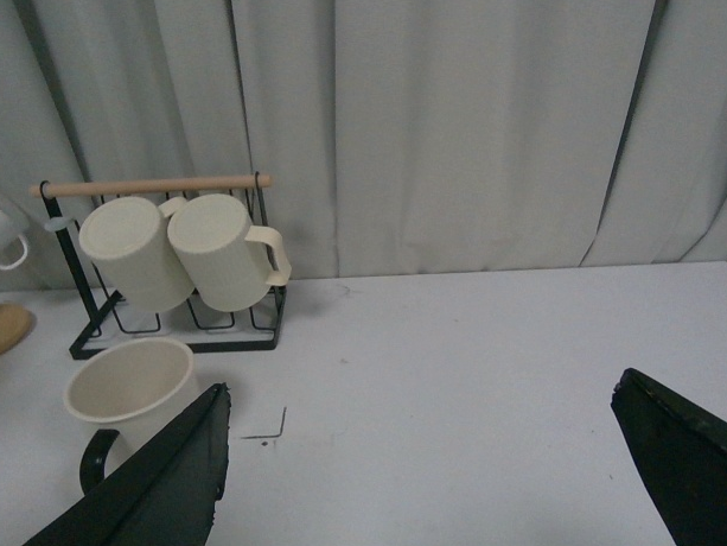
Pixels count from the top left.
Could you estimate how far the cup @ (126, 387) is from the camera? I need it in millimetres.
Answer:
407 mm
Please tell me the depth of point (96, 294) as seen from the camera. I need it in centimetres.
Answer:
60.9 cm
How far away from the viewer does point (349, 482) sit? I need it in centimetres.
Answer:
37.8 cm
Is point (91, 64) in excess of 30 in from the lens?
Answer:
No
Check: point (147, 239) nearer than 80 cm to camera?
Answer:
Yes
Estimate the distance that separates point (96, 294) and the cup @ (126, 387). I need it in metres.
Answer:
0.256 m
